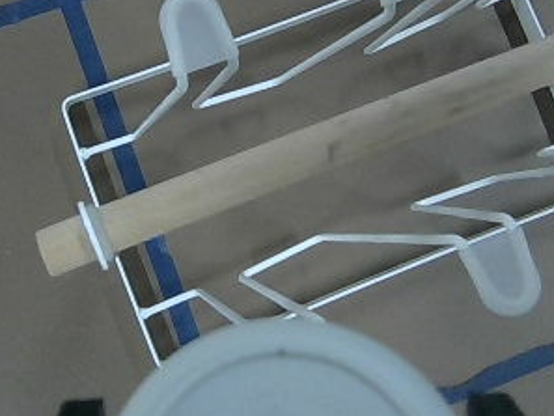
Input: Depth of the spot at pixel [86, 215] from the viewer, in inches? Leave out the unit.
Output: 9.0
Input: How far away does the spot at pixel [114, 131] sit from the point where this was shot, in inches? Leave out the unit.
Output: 15.9
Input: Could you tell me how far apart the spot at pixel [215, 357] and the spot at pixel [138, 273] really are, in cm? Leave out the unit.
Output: 27.0
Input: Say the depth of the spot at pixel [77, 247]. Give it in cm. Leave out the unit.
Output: 23.0
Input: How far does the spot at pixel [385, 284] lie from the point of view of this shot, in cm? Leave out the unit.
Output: 42.1
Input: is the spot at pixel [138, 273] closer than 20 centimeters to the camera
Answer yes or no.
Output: no
